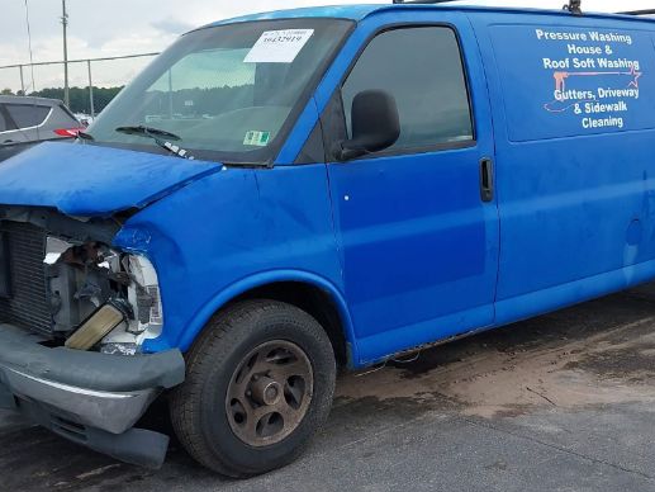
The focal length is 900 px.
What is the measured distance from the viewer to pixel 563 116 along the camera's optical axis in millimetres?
5291

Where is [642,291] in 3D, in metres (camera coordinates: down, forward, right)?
(0.40, 7.92, 2.81)

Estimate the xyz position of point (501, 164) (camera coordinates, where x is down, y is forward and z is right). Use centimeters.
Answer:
(-45, 490, 95)

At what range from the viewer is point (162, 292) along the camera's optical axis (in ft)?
12.1

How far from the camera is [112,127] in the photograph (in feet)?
16.0

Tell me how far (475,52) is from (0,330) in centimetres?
281

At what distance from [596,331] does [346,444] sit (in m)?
2.85

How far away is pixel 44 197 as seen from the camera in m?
3.86

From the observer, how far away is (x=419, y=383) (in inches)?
214

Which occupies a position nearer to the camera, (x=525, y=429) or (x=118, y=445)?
(x=118, y=445)

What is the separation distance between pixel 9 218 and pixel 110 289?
2.25 ft

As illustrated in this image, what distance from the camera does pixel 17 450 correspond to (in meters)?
4.50

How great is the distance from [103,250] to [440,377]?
2477mm

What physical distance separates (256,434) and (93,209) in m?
1.26

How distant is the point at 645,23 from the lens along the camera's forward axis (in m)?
6.17

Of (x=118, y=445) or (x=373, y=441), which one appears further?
(x=373, y=441)

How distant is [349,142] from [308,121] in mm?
211

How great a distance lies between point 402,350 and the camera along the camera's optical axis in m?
4.64

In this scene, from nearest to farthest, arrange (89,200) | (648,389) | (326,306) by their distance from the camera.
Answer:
(89,200) → (326,306) → (648,389)

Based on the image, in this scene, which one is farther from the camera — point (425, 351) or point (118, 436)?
point (425, 351)

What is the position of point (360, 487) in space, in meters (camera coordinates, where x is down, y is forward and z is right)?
(1.08, 3.98, 0.15)

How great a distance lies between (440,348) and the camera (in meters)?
6.20

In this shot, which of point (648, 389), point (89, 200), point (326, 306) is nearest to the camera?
point (89, 200)
